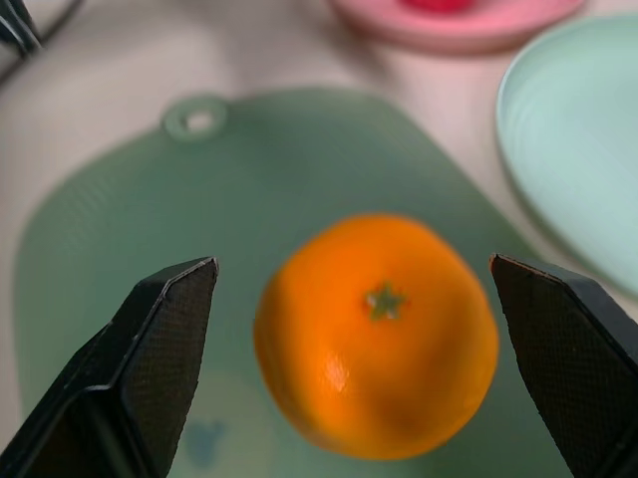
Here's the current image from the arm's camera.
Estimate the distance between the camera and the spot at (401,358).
0.093m
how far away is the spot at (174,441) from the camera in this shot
0.073m
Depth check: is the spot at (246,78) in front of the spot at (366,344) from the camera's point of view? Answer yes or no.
no
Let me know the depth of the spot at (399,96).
0.231m
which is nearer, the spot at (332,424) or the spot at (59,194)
the spot at (332,424)
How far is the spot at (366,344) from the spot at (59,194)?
0.186m
